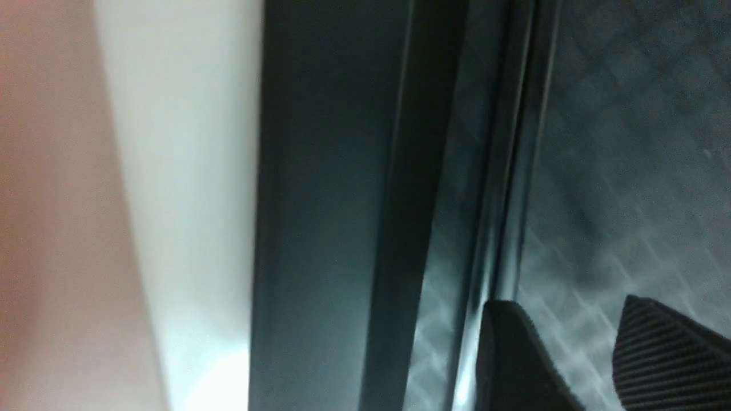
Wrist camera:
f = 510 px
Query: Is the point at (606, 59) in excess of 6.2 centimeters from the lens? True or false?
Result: true
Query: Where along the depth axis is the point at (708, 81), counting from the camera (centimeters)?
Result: 11.6
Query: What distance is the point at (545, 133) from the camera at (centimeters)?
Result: 12.2
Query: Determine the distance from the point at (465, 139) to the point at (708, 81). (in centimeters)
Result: 5.5
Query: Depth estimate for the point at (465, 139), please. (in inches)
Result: 4.9
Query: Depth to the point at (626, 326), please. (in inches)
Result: 4.4
